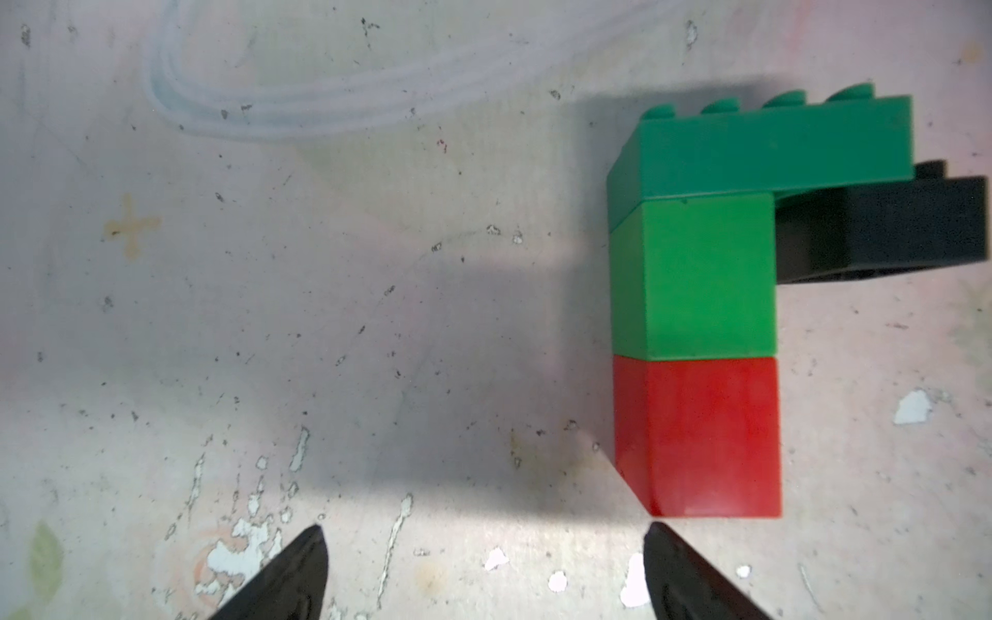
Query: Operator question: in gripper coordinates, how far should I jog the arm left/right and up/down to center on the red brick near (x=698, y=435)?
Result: The gripper should go 55mm right and 26mm up.
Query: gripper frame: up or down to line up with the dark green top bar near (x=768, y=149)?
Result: Go up.
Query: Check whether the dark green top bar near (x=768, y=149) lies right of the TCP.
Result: Yes
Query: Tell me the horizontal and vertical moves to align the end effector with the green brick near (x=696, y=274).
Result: Go 54mm right and 60mm up.
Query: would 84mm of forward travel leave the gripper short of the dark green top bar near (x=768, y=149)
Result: No
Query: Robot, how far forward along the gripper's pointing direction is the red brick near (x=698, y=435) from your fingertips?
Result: 6mm in the pointing direction.
